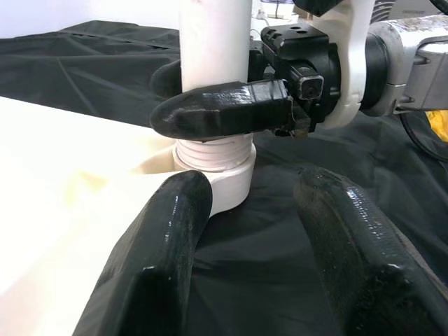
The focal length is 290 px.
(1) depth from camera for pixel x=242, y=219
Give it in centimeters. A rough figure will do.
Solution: 20 centimeters
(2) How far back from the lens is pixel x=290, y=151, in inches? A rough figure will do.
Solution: 11 inches
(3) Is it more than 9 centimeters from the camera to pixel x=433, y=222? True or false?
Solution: true
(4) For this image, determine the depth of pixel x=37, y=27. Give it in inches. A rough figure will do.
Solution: 19 inches
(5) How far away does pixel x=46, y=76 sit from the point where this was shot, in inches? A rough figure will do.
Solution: 14 inches
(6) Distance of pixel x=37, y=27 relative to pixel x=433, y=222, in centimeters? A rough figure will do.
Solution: 63 centimeters
